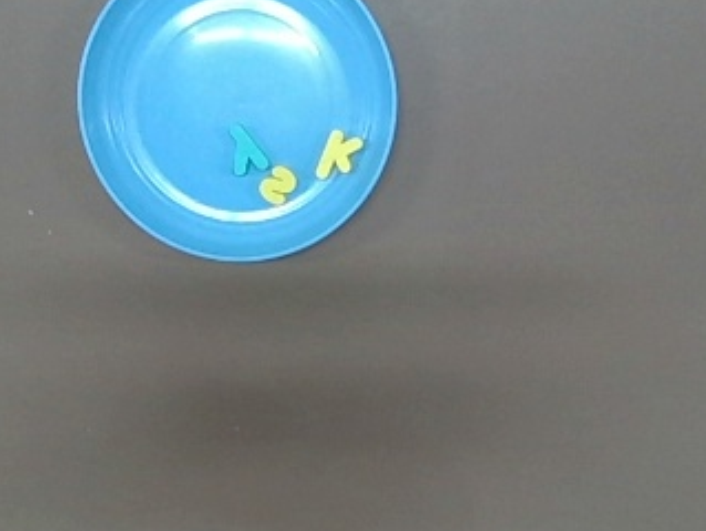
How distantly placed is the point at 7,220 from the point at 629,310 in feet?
1.38

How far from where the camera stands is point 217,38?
537 millimetres

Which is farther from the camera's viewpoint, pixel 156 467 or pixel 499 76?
pixel 156 467

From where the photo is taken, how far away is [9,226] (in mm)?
561

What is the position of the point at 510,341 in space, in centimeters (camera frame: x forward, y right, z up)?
(58.6, 10.6, -5.1)

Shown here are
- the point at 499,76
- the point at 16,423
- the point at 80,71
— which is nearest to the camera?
the point at 80,71

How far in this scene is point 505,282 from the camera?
578 millimetres

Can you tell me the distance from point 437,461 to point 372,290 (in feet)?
0.42

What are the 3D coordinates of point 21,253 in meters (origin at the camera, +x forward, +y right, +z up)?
(0.564, -0.222, 0.008)

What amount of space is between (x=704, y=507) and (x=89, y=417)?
0.43 metres

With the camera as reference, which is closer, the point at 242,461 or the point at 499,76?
the point at 499,76

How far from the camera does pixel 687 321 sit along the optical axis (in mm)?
587

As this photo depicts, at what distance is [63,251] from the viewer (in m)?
0.56

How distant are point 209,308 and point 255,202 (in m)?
0.08

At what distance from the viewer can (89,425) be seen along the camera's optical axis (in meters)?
0.59

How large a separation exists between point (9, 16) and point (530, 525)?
49.1 centimetres

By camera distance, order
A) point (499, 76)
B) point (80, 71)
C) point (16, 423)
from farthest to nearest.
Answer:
point (16, 423), point (499, 76), point (80, 71)

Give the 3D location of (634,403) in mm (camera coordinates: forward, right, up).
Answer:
(597, 192, -95)

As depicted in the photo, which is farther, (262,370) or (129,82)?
(262,370)

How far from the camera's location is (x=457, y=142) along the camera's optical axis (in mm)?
559

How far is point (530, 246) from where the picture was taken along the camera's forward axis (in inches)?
22.59

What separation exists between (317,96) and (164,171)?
110 mm

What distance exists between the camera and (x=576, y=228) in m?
0.57
